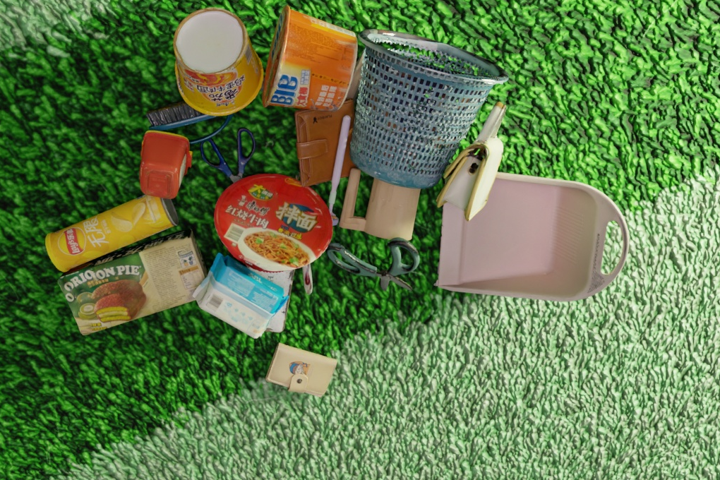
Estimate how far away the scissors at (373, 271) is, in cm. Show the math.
Opposite edges: (327, 256), (419, 256)
Actual size across the line of sight ≈ 15.6 cm
Size in pixels = 419 - 327 = 92 px
Focal length ≈ 650 px
Depth = focal length × actual size / size in pixels = 650 × 15.6 / 92 = 110.2 cm
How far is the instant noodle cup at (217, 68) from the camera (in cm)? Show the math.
Opposite edges: (217, 8), (217, 116)
Actual size across the line of sight ≈ 16.2 cm
Size in pixels = 116 - 8 = 108 px
Depth = focal length × actual size / size in pixels = 650 × 16.2 / 108 = 97.5 cm
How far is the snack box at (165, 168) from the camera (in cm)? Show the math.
Opposite edges: (165, 131), (165, 198)
Actual size across the line of sight ≈ 10.7 cm
Size in pixels = 198 - 131 = 67 px
Depth = focal length × actual size / size in pixels = 650 × 10.7 / 67 = 103.8 cm
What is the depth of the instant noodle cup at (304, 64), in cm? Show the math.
Opposite edges: (290, 7), (265, 106)
Actual size across the line of sight ≈ 15.2 cm
Size in pixels = √((290 - 265)² + (106 - 7)²) = 102 px
Depth = focal length × actual size / size in pixels = 650 × 15.2 / 102 = 96.9 cm
